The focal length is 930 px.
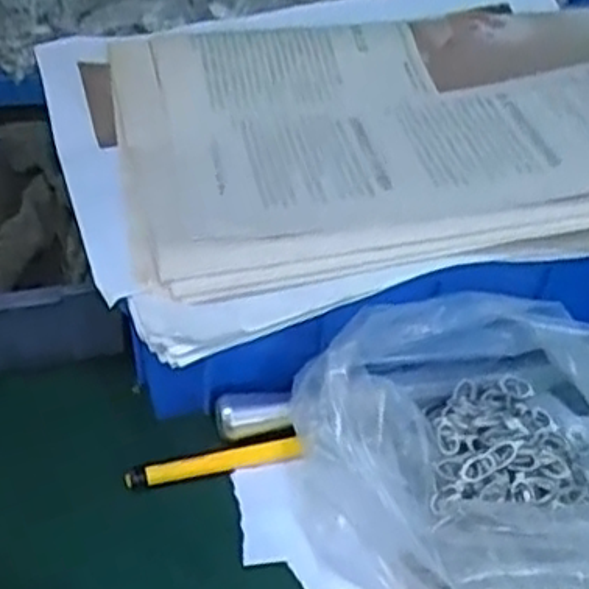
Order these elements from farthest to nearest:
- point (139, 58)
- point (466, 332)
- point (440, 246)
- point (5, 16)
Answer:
point (5, 16)
point (139, 58)
point (466, 332)
point (440, 246)

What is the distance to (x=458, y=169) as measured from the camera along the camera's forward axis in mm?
402

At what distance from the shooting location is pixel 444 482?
38.7cm

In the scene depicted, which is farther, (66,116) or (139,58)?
(139,58)

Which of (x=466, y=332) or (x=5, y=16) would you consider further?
(x=5, y=16)

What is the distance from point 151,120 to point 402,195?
0.131m

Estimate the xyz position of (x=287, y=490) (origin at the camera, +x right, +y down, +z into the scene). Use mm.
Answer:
(-3, 88, 412)

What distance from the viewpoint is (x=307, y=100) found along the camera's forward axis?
454mm

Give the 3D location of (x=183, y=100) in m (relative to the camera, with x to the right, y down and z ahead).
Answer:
(-0.052, -0.090, 0.442)

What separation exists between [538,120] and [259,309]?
167mm

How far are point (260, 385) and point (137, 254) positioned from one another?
0.095 metres

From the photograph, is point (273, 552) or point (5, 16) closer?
point (273, 552)

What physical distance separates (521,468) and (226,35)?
0.899 ft

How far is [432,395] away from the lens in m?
0.437

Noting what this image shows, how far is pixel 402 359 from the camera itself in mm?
413

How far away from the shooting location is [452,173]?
15.73 inches

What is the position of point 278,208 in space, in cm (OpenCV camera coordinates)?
(-0.7, -3.5, 37.9)

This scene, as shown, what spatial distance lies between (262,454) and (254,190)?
12.3 centimetres

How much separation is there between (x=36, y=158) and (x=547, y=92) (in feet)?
0.883

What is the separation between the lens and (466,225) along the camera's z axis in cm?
38.1

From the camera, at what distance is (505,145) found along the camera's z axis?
0.414 metres

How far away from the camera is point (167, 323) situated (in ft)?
1.157

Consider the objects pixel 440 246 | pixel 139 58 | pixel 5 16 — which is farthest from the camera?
pixel 5 16
